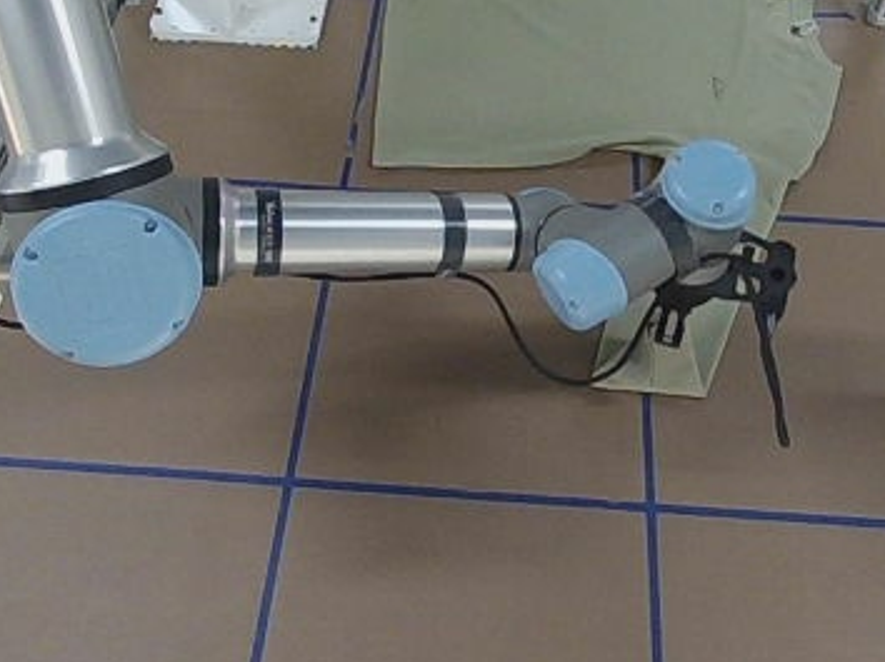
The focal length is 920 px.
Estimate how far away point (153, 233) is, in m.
0.596
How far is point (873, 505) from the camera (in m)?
1.005
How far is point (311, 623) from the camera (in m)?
0.937
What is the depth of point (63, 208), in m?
0.588
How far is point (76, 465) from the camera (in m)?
1.030
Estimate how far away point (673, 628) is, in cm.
93.5
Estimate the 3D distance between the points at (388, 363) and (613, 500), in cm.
30.2
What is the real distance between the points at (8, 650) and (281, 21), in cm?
90.6
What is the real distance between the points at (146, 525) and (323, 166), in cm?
51.6
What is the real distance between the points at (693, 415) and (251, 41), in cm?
84.4
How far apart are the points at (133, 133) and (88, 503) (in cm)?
56.0
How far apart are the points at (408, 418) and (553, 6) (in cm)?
72.1
